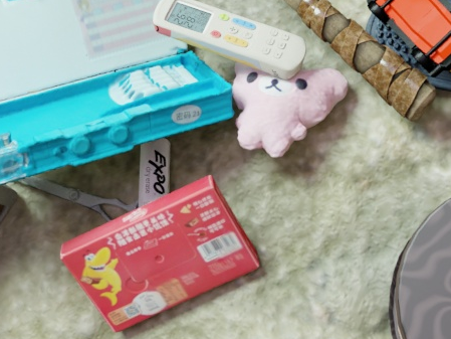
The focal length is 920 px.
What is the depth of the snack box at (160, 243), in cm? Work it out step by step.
Edges: (84, 292), (237, 219)
True size: about 13.5 cm
Size in the image = sqrt((237 - 84)^2 + (292 - 219)^2) = 170 px
Depth = focal length * true size / size in the image = 920 * 13.5 / 170 = 73.1 cm
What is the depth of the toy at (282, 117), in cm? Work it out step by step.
Edges: (231, 91), (348, 91)
True size: about 9.5 cm
Size in the image = 348 - 231 = 117 px
Depth = focal length * true size / size in the image = 920 * 9.5 / 117 = 74.7 cm
